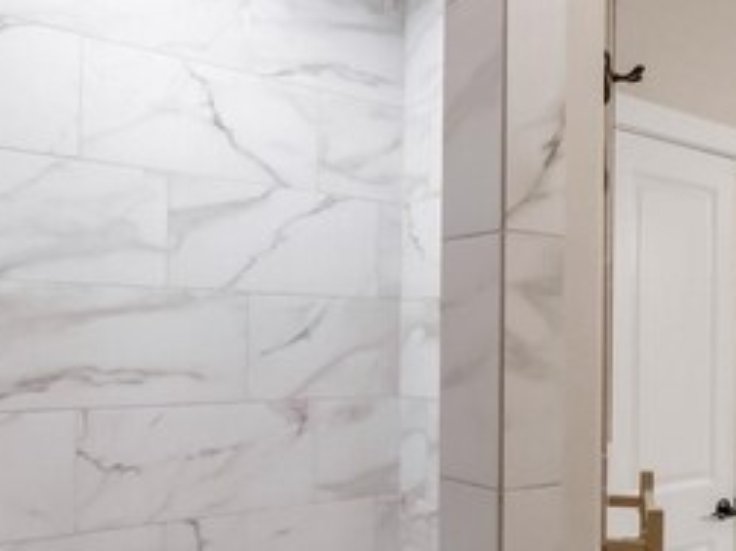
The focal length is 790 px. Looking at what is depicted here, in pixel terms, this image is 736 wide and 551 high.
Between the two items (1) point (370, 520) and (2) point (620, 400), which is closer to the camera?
(2) point (620, 400)

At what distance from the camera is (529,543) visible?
975 millimetres

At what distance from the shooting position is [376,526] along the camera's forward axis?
8.44ft

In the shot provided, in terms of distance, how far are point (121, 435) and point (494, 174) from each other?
1.61 m

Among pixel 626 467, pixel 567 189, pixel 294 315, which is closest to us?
pixel 567 189

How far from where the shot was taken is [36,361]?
2.25m

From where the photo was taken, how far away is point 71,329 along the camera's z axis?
90.2 inches

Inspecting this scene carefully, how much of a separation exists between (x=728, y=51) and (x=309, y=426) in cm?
183

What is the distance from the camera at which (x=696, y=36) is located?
2435 millimetres

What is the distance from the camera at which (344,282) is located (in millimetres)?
2599

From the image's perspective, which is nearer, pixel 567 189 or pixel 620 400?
pixel 567 189

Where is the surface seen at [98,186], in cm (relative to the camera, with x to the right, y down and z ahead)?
(-65, -22, 235)

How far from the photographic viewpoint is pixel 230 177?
2493 millimetres

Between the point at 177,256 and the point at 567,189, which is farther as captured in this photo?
the point at 177,256

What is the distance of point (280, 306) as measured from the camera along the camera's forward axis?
99.1 inches

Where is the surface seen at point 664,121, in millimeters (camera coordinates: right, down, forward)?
(892, -469, 2289)

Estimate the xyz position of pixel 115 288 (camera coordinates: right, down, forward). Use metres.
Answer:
(-0.61, 0.05, 2.34)

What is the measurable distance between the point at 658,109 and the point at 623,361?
0.77 meters

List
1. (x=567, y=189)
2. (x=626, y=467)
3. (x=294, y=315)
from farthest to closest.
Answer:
(x=294, y=315), (x=626, y=467), (x=567, y=189)

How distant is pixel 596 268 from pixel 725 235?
1608 mm

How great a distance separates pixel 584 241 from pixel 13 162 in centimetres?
165

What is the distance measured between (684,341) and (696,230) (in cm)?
36

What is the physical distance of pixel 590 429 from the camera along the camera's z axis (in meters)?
1.05
